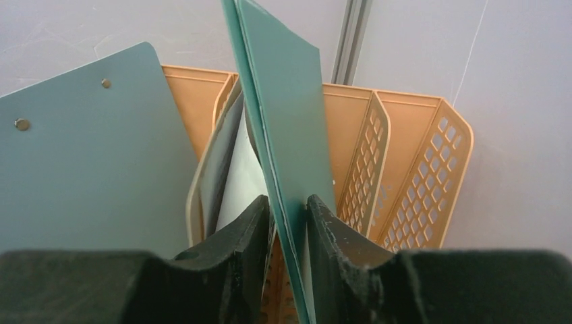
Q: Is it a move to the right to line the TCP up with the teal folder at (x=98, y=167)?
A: No
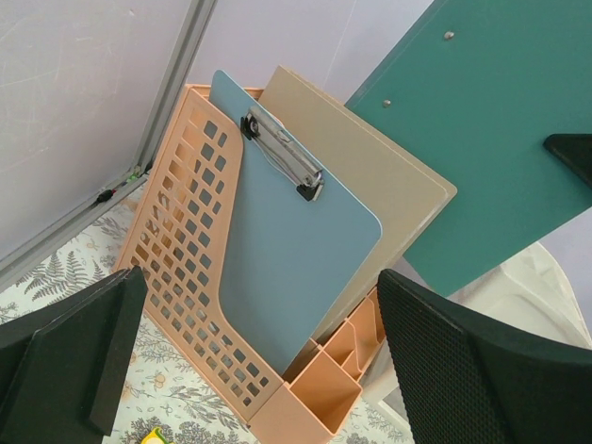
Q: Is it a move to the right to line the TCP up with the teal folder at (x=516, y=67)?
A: Yes
